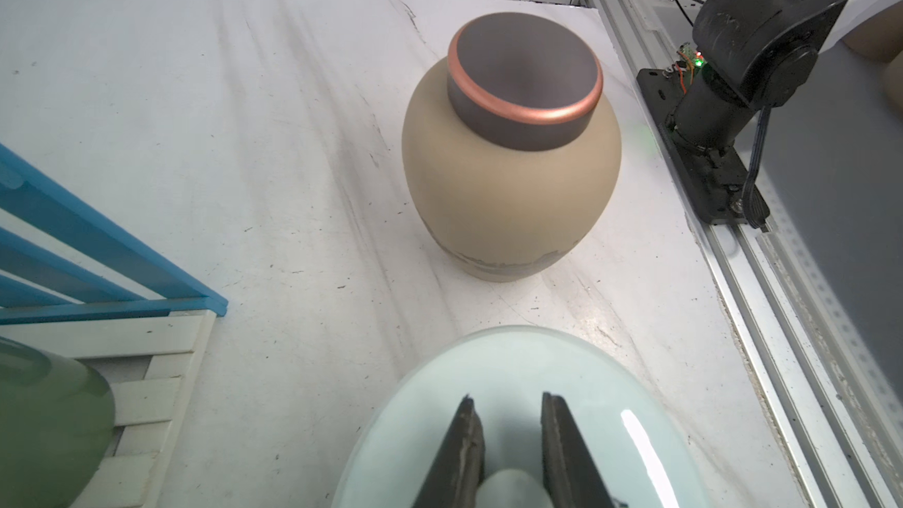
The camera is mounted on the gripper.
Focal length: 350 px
Input: distance from fingertips to the tan jar at (510, 131)? [centimetres]
Output: Approx. 9.1 centimeters.
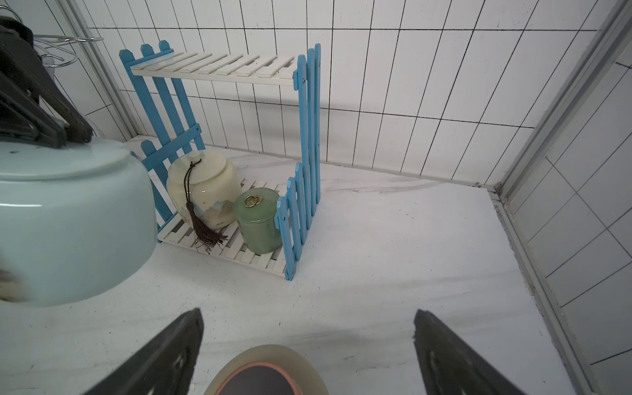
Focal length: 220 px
Input: distance from fingertips to the green jar? [centimetres]
Output: Approx. 28.1 centimeters.
